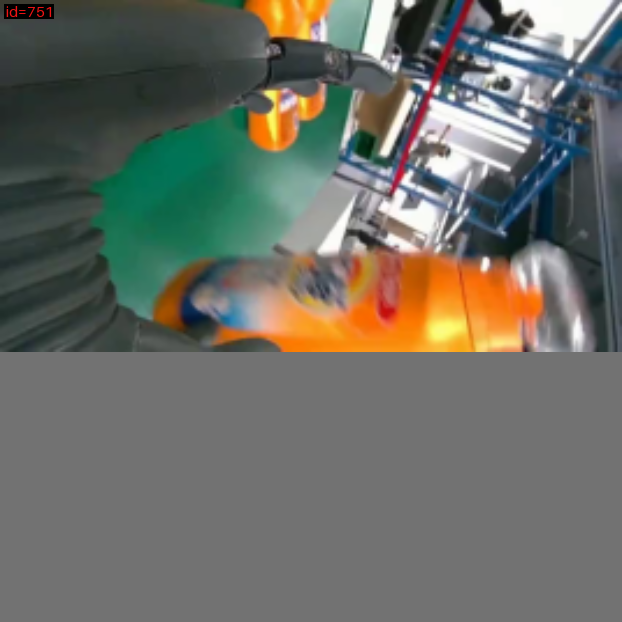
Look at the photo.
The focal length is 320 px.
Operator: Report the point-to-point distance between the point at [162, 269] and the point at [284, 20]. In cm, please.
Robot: The point at [162, 269] and the point at [284, 20] sit about 40.1 cm from each other.
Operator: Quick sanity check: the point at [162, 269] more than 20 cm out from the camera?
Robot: yep
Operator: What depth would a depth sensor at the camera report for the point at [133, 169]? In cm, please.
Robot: The estimated depth of the point at [133, 169] from the camera is 34.6 cm.
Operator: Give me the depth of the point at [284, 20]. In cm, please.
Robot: The point at [284, 20] sits 38.8 cm from the camera.
